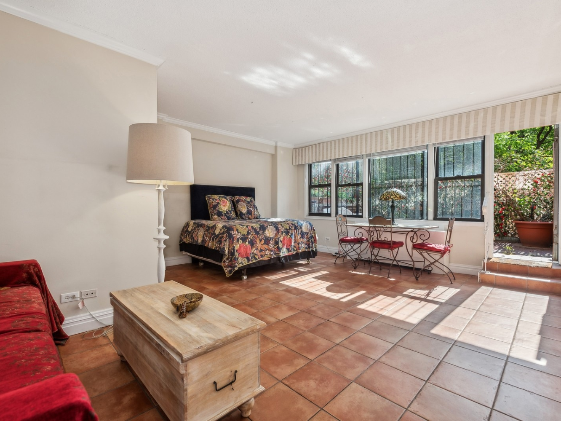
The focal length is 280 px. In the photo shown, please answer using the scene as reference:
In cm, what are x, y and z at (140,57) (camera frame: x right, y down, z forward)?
(-135, -147, 267)

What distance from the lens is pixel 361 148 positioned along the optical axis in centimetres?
550

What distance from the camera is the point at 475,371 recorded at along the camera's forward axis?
183cm

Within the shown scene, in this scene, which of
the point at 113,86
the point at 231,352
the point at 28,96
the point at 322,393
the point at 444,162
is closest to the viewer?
the point at 231,352

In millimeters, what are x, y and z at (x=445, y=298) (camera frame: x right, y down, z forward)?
(1884, 1013, 3231)

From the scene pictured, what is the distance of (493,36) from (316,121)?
2.71m

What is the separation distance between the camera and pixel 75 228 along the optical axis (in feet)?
7.55

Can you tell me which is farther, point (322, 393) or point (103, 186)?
point (103, 186)

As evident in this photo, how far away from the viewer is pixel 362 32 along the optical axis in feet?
7.75

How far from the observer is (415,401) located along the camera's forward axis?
1.54 meters

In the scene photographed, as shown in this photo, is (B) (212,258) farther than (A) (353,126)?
No

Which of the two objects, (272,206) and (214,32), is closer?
(214,32)

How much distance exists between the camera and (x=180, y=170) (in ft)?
7.30

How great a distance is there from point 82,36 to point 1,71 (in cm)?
66

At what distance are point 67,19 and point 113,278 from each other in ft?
7.10

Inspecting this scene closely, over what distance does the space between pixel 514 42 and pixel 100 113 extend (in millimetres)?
3678

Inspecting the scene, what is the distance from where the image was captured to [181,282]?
12.9 ft

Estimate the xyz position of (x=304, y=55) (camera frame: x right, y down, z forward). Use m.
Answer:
(0.23, -1.50, 2.71)

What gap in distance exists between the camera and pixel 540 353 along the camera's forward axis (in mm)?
2033

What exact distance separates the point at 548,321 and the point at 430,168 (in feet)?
9.10

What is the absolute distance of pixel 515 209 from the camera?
20.1ft

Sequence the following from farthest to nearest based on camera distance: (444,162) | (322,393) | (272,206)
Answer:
(272,206) → (444,162) → (322,393)

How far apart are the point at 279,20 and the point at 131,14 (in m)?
1.15
